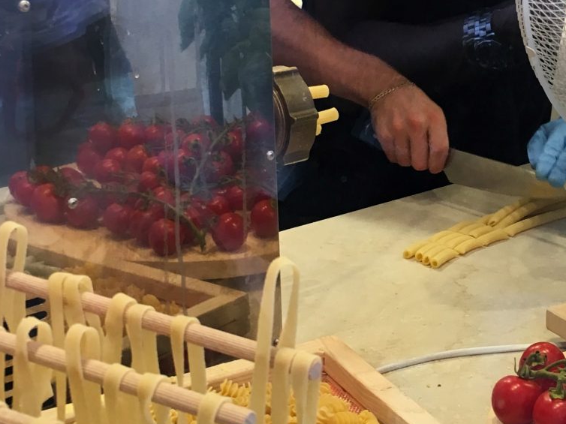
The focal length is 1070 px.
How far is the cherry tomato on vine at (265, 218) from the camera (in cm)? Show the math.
Opposite edges: (264, 197), (264, 239)
Actual span ≈ 3.9 cm
Apparent span = 239 - 197 = 42 px
Distance = focal length × actual span / apparent span = 1070 × 3.9 / 42 = 99.4 cm
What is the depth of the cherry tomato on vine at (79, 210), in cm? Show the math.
Opposite edges: (63, 212), (100, 212)
Actual span ≈ 3.0 cm
Apparent span = 100 - 63 = 37 px
Distance = focal length × actual span / apparent span = 1070 × 3.0 / 37 = 86.8 cm
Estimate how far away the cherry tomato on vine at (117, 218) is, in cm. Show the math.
Opposite edges: (117, 203), (117, 238)
Actual span ≈ 3.0 cm
Apparent span = 238 - 203 = 35 px
Distance = focal length × actual span / apparent span = 1070 × 3.0 / 35 = 91.7 cm
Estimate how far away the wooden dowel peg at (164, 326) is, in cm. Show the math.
Opposite edges: (6, 280), (321, 356)
Actual span ≈ 18.6 cm
Apparent span = √((321 - 6)² + (356 - 280)²) = 324 px
Distance = focal length × actual span / apparent span = 1070 × 18.6 / 324 = 61.4 cm
